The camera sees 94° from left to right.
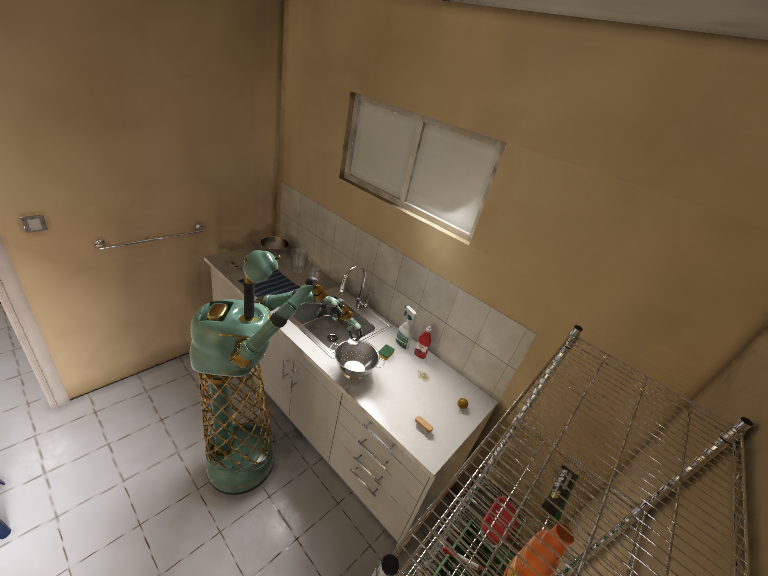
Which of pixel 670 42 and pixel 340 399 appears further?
pixel 340 399

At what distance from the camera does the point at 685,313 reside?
129.3 centimetres

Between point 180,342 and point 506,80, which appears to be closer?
point 506,80

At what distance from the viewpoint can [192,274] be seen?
2.629 m

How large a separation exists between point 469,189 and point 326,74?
1.137 metres

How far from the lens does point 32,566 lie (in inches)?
67.66

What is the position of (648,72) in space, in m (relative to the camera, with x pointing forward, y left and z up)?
(1.172, -0.869, 0.708)

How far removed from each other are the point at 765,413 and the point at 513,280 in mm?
954

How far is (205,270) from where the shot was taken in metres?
2.691

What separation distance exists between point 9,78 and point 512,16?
211.9 centimetres

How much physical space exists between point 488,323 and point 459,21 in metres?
1.383

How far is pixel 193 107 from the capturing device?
2094 mm

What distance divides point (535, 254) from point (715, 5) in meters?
0.925

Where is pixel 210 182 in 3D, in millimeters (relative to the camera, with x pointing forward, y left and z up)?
(2387, 1161, 706)

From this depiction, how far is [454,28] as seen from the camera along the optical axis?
154.4cm

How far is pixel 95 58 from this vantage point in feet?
5.559

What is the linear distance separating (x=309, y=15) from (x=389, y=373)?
210.7 centimetres

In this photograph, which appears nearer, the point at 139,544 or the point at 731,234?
the point at 731,234

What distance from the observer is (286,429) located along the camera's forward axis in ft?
8.444

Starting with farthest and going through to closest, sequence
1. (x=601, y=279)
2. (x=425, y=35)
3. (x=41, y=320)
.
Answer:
(x=41, y=320), (x=425, y=35), (x=601, y=279)

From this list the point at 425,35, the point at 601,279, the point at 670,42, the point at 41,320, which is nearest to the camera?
the point at 670,42

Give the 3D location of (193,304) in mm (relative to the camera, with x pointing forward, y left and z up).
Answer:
(2763, 1476, -128)

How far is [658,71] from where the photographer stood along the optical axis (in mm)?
1156
